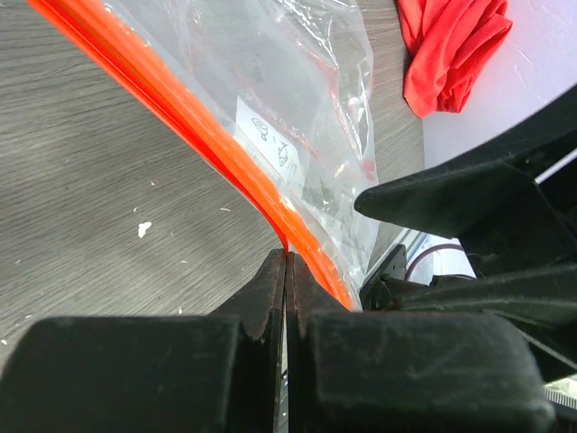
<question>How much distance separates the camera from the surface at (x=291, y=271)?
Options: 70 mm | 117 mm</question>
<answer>117 mm</answer>
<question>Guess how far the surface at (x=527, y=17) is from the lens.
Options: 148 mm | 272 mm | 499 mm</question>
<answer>499 mm</answer>
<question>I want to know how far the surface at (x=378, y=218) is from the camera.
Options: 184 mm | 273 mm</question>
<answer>184 mm</answer>
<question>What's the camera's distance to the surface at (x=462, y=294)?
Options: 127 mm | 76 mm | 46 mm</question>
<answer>127 mm</answer>
